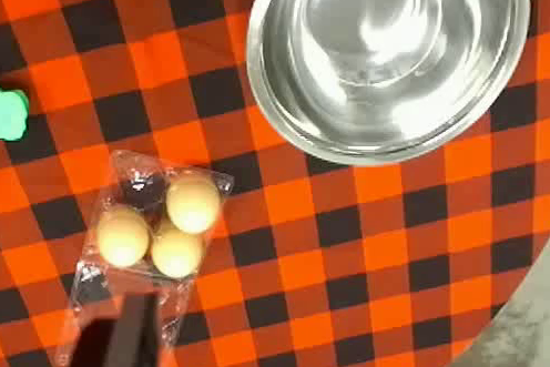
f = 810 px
Question: If the length of the tan toy egg seen at 192,197 is found by multiplying the length of the silver metal bowl seen at 388,20 by some factor, would a factor bigger than 1 be wrong? Format: JSON
Answer: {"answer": "yes"}

Question: If the arm's fingers were set just wide enough for the silver metal bowl seen at 388,20, would they be too wide for the tan toy egg seen at 192,197? Format: JSON
Answer: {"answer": "yes"}

